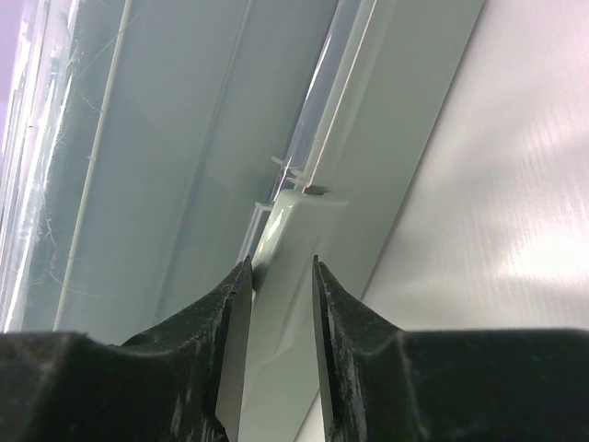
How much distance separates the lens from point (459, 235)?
0.222 meters

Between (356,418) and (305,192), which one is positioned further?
(305,192)

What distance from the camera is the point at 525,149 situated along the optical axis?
19.9 cm

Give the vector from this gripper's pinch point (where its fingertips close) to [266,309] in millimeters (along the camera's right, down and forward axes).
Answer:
(-10, 27, 44)

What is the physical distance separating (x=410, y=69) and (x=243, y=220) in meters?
0.125

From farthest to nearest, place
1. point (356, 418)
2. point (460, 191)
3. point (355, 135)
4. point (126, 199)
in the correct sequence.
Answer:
point (460, 191)
point (355, 135)
point (126, 199)
point (356, 418)

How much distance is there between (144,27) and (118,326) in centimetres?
13.4

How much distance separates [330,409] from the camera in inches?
3.35

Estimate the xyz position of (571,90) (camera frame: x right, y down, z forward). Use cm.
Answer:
(14.3, -6.9, 18.6)

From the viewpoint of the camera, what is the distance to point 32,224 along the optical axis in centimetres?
13.6

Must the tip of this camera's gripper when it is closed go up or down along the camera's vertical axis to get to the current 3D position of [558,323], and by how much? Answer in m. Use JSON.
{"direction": "down", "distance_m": 0.031}

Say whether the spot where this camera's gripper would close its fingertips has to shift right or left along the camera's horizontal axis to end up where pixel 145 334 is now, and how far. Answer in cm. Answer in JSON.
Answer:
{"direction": "left", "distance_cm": 2.7}

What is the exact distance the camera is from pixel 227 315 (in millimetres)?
96

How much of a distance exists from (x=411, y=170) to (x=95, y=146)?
18.7 cm

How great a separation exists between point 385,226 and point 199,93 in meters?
0.151

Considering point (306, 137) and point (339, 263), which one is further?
point (339, 263)

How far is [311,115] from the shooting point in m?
0.166

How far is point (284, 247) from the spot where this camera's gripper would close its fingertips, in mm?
33

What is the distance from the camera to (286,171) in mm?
172

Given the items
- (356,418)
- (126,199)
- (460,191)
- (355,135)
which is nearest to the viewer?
(356,418)

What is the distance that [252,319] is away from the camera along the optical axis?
192 mm

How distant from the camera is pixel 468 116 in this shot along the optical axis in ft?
0.740

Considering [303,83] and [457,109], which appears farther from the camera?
[457,109]

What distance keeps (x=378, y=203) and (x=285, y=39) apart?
11.5 cm

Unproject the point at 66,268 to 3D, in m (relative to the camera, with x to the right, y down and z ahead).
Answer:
(-0.096, 0.019, 0.150)

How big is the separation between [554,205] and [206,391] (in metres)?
0.194

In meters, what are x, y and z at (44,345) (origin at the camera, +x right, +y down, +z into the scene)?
(-0.024, 0.012, 0.034)
